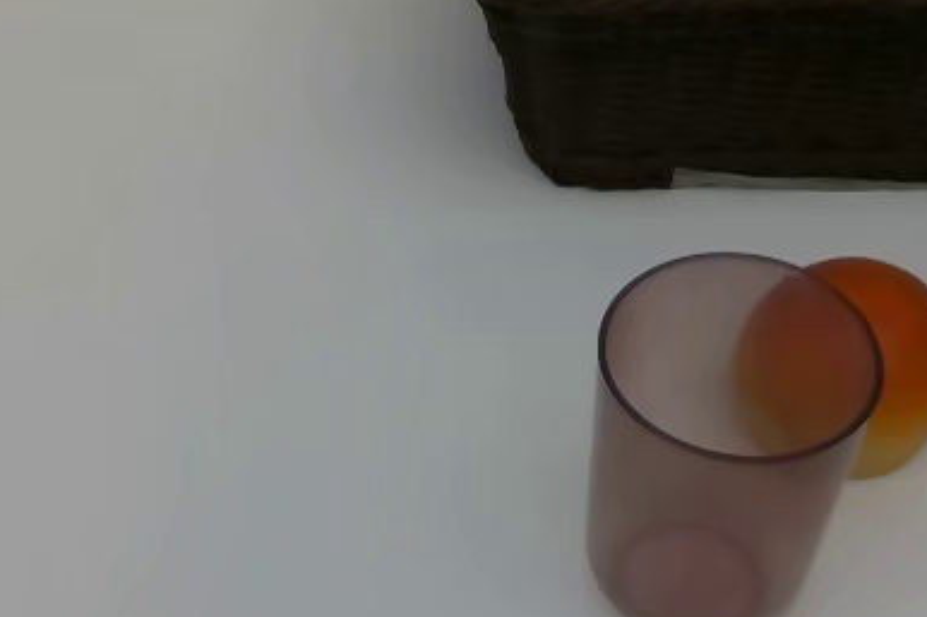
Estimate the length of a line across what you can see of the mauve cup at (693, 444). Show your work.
Physical size ≈ 6.4 cm
Endpoints: (595, 439), (854, 454)
Size in the image = √((854 − 595)² + (454 − 439)²) = 259 px
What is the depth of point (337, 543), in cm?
45.0
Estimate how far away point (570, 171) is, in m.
0.526
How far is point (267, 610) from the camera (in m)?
0.437
